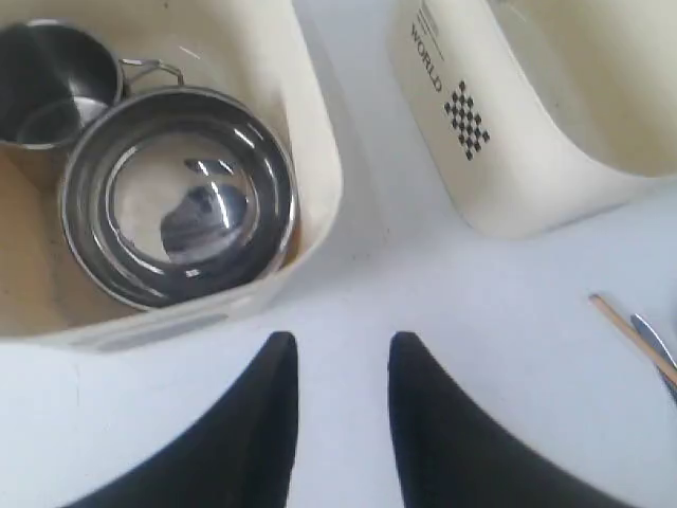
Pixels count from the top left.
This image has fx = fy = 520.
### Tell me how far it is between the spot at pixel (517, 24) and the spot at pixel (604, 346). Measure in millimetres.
About 285 mm apart.

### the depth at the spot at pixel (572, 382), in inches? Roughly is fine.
15 in from the camera.

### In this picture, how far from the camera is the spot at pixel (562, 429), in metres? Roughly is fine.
I'd estimate 0.36 m.

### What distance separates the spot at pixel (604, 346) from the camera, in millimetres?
I'd say 386 mm.

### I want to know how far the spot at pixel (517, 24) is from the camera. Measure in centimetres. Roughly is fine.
Estimated at 47 cm.

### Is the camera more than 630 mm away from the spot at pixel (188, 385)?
No.

